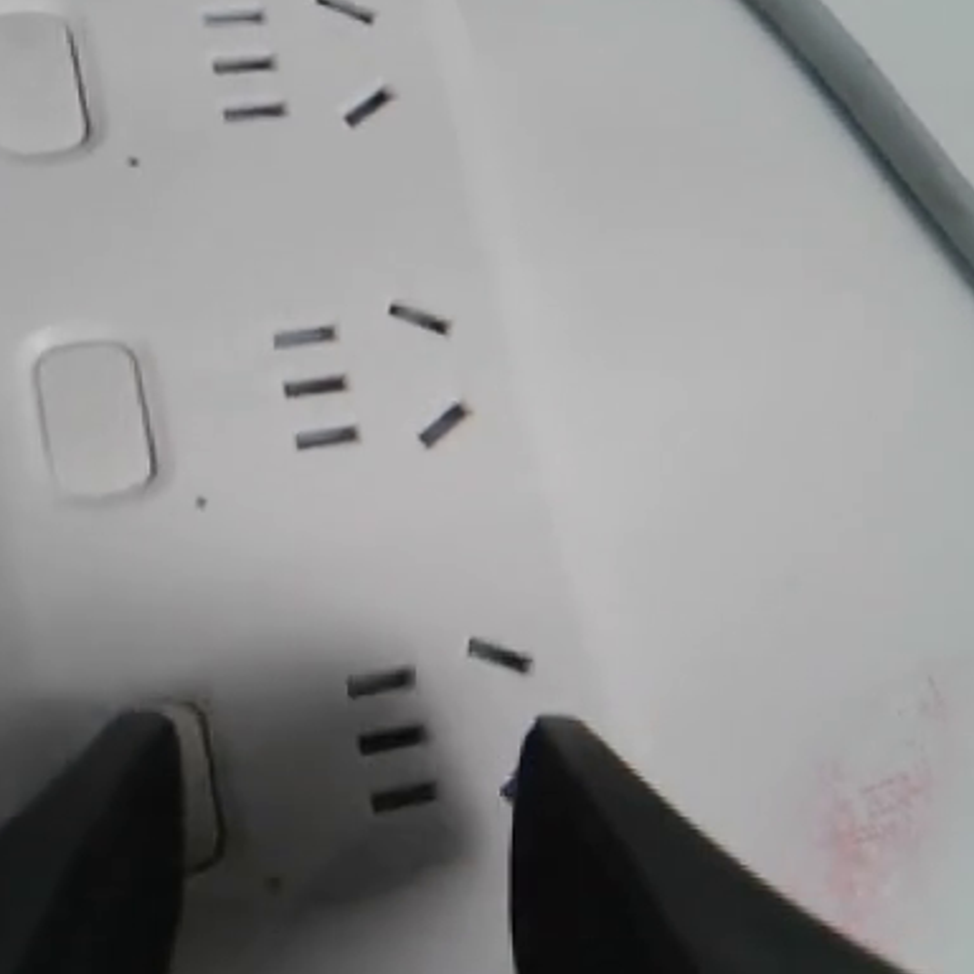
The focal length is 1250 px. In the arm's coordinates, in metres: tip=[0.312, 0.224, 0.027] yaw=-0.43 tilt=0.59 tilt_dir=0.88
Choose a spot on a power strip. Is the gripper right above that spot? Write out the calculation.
Power strip: pixel (252, 508)
Where the gripper would land: (326, 864)
Offset right in the image ~ -0.009 m
Offset up in the image ~ 0.038 m
Image right, in the arm's axes = (cos(yaw), sin(yaw)) = (cos(-0.43), sin(-0.43)) = (0.909, -0.417)
Image up, in the arm's axes = (-sin(yaw), cos(yaw)) = (0.417, 0.909)
Move = offset right * image right + offset up * image up = -0.009 * (0.909, -0.417) + 0.038 * (0.417, 0.909) = (0.008, 0.038) m
Target = tip + move = (0.312, 0.224) + (0.008, 0.038) = (0.320, 0.262) m
Distance to move = sqrt(0.008**2 + 0.038**2) = 0.039 m
Lined up (within 0.02 m)? 0.039 >= 0.02, so no
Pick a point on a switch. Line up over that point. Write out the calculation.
Switch: pixel (26, 67)
Where the gripper would land: (326, 864)
Offset right in the image ~ -0.036 m
Offset up in the image ~ 0.089 m
Image right, in the arm's axes = (cos(yaw), sin(yaw)) = (cos(-0.43), sin(-0.43)) = (0.909, -0.417)
Image up, in the arm's axes = (-sin(yaw), cos(yaw)) = (0.417, 0.909)
Move = offset right * image right + offset up * image up = -0.036 * (0.909, -0.417) + 0.089 * (0.417, 0.909) = (0.004, 0.096) m
Target = tip + move = (0.312, 0.224) + (0.004, 0.096) = (0.316, 0.320) m
Distance to move = sqrt(0.004**2 + 0.096**2) = 0.096 m
Lined up before moving (within 0.02 m)? 0.096 >= 0.02, so no
